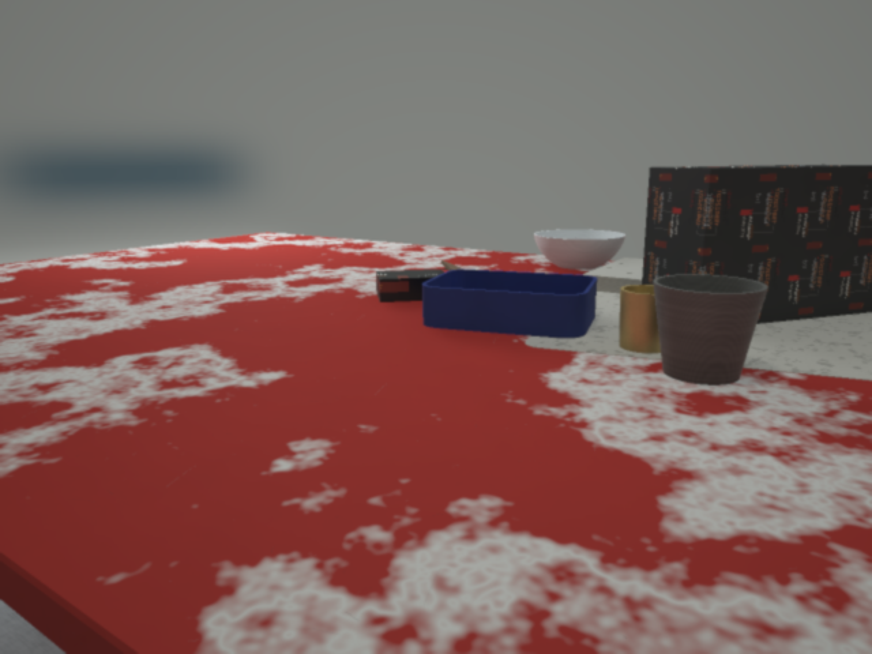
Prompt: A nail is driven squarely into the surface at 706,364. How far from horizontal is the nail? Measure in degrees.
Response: 10

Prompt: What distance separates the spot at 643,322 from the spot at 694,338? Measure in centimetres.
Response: 9

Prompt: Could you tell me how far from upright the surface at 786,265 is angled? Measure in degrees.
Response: 0

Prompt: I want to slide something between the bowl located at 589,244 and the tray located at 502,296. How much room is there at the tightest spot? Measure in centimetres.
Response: 28

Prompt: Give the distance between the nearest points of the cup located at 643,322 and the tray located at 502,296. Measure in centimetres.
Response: 4

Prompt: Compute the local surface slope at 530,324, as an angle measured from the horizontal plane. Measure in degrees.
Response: 90

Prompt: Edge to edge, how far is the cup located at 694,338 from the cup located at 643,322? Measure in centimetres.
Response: 2

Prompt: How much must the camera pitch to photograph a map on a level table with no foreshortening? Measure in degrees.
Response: 76

